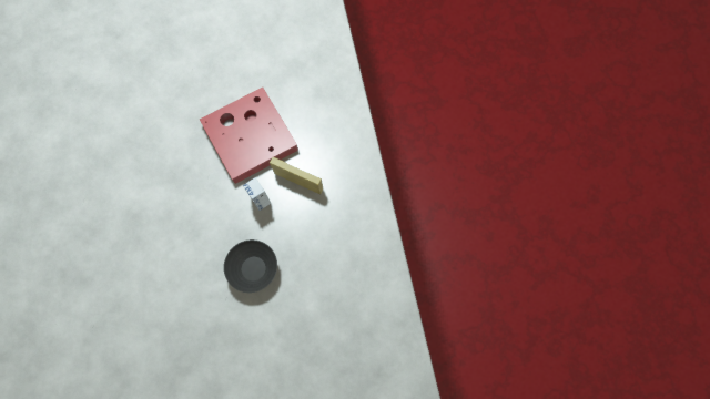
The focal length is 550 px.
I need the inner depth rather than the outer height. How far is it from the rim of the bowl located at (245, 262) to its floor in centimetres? ~3.0 cm
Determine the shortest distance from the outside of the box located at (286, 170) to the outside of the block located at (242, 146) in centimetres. ~1.2 cm
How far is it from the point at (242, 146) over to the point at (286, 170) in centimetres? ~11.3 cm
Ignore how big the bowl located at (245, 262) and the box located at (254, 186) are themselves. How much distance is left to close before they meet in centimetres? ~6.2 cm
